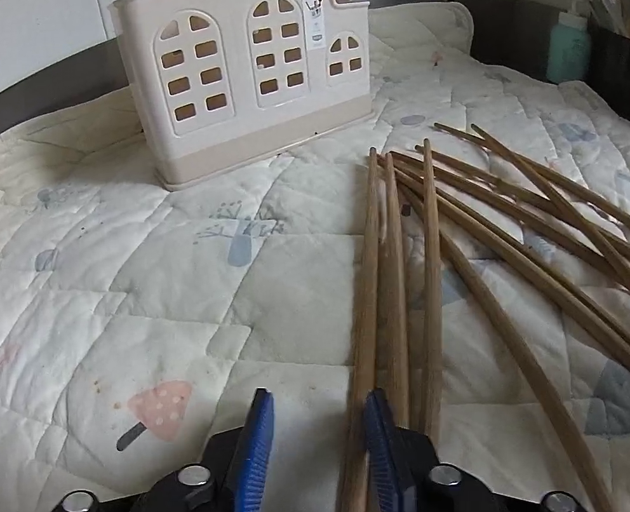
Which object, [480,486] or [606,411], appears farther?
[606,411]

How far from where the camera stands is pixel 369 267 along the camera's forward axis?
0.178 m

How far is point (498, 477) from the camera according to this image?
10.2 centimetres

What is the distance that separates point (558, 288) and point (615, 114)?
0.372m

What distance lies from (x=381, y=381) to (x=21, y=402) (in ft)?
0.543

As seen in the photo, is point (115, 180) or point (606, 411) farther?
point (115, 180)

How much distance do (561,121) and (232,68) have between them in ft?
1.007

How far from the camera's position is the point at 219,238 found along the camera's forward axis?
21.2 centimetres

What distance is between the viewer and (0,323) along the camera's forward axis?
0.180 m

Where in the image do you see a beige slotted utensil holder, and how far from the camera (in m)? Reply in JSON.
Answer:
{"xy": [247, 70], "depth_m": 0.244}

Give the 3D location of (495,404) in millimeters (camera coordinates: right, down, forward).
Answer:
(66, 52, 123)

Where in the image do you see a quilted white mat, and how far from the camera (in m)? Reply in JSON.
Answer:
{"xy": [63, 286], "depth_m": 0.197}

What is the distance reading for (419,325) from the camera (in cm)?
15.4

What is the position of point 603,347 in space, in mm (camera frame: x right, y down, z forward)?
(125, 36, 133)

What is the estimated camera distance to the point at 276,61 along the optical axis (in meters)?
0.252

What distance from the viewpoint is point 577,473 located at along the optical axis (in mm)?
96

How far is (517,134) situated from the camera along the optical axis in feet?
0.969

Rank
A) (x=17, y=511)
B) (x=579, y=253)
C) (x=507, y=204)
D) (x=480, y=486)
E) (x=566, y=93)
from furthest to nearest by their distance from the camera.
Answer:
(x=566, y=93) → (x=507, y=204) → (x=579, y=253) → (x=17, y=511) → (x=480, y=486)

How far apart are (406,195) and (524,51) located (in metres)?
0.573
